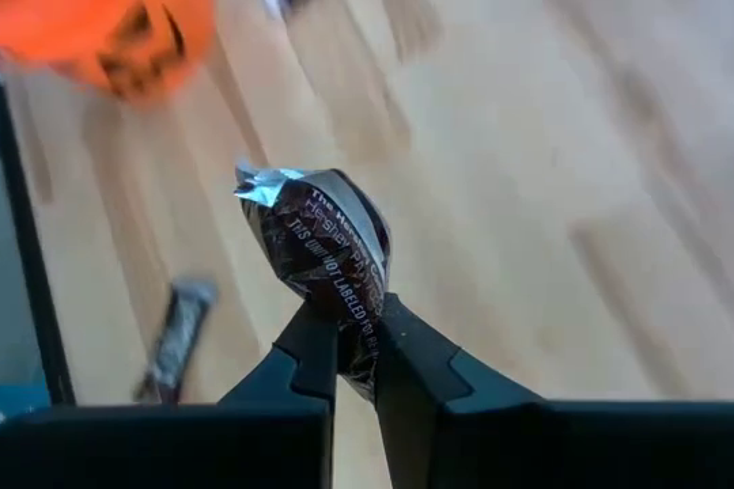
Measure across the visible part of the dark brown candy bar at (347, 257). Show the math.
Actual size ≈ 2.4 cm
Endpoints: (295, 292), (388, 232)
Apparent size = sqrt((388 - 295)^2 + (292 - 232)^2) = 111 px
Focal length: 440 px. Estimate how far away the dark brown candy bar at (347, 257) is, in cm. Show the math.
Depth = focal length * actual size / apparent size = 440 * 2.4 / 111 = 9.5 cm
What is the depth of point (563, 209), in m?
0.221
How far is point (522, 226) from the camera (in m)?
0.226
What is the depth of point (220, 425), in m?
0.035
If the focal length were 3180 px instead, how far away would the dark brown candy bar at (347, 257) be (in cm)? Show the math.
Depth = focal length * actual size / apparent size = 3180 * 2.4 / 111 = 68.8 cm
